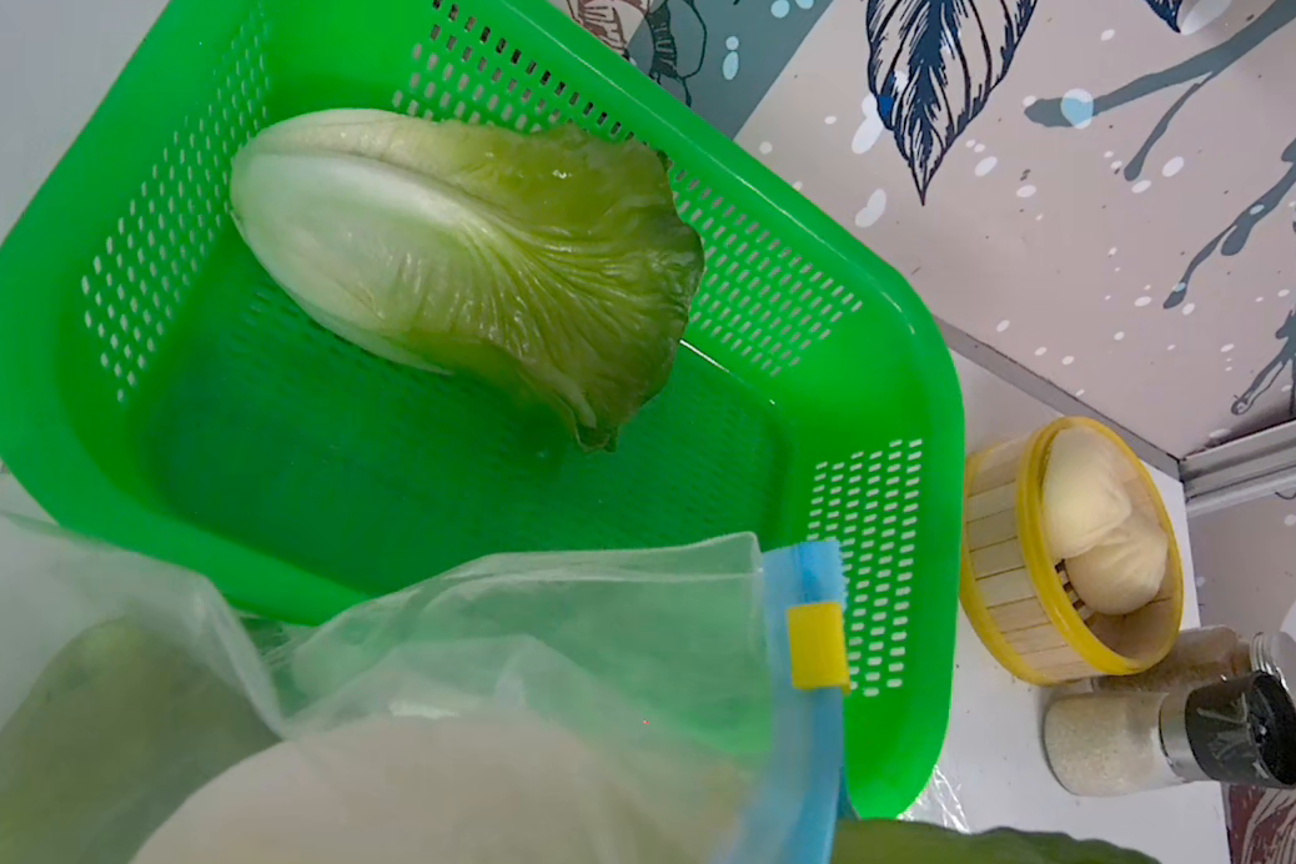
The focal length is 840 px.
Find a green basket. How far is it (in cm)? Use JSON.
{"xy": [20, 338], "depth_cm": 22.6}
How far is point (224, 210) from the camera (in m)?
0.338
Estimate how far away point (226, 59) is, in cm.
29.1
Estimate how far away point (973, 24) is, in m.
0.476
